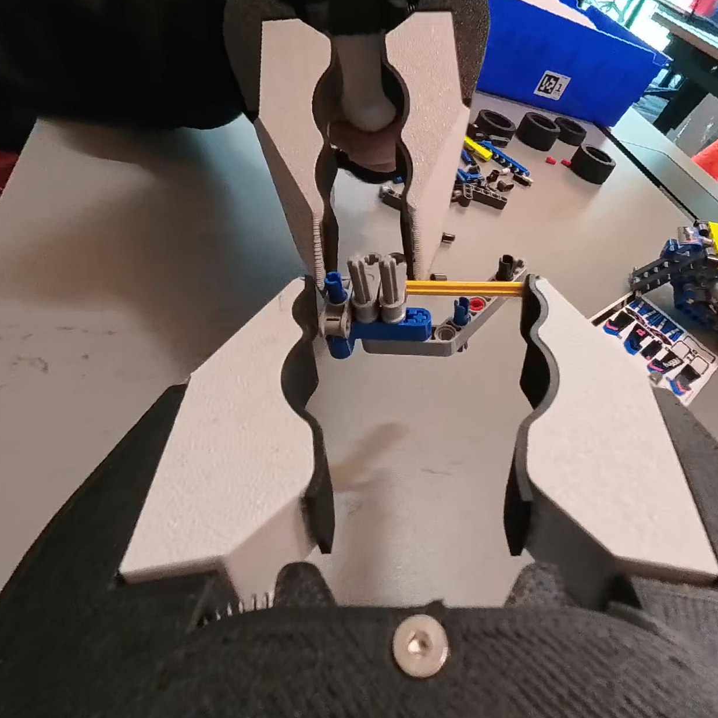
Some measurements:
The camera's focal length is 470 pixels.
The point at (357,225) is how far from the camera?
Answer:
around 11.6 in
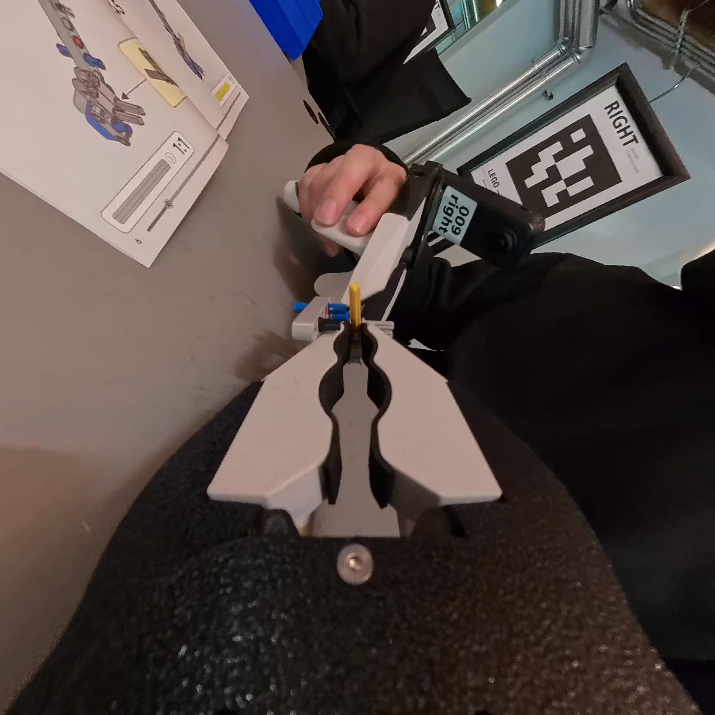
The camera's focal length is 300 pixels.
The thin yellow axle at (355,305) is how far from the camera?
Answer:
around 5.1 in
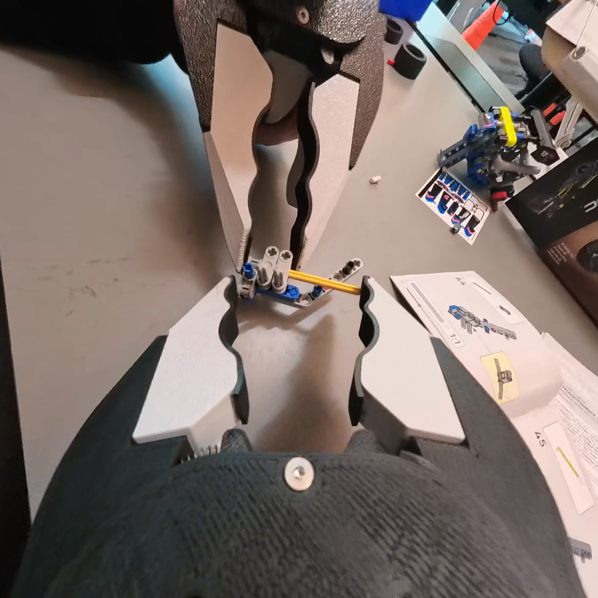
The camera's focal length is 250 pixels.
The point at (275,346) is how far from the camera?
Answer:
around 6.2 in
